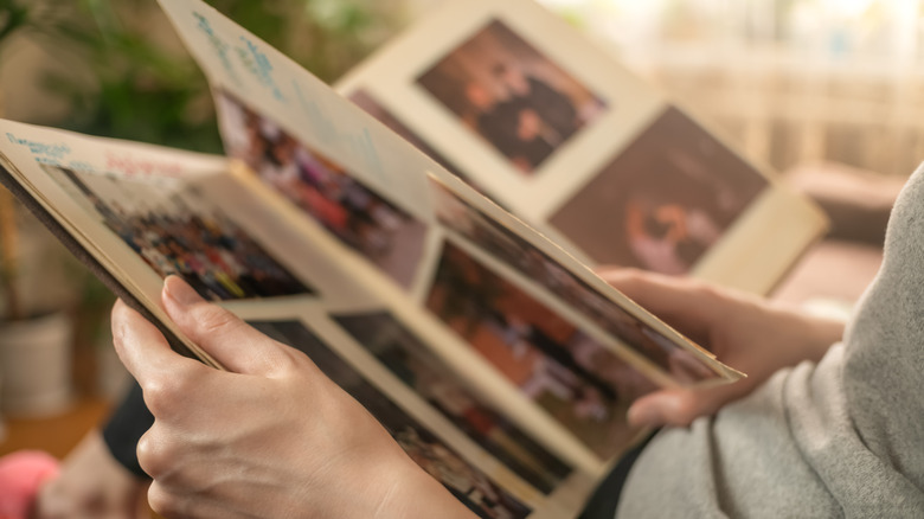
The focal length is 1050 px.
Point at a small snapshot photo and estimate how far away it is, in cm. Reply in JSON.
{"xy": [569, 290], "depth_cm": 43.8}
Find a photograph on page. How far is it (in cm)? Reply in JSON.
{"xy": [183, 234], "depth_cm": 45.8}
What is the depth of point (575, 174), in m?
0.58
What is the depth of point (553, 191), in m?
0.57
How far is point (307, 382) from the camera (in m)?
0.37
